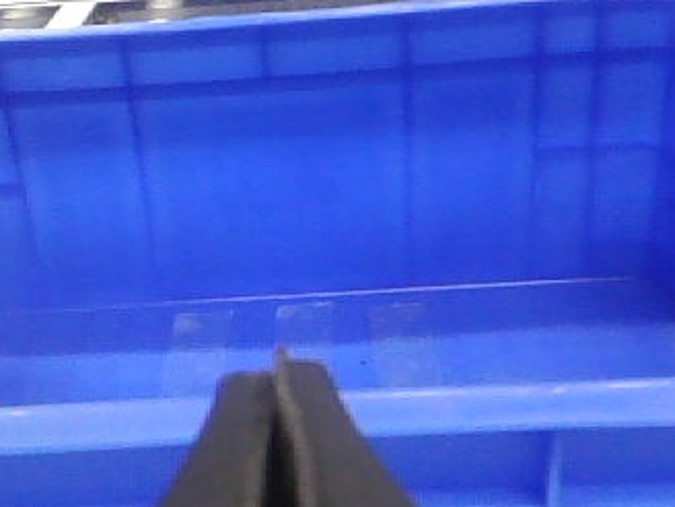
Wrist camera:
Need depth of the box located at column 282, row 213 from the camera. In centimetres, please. 53.6 cm
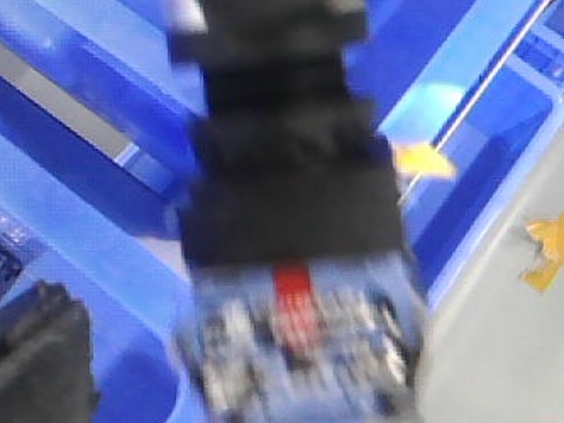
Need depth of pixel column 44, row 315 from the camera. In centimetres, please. 9.7 cm
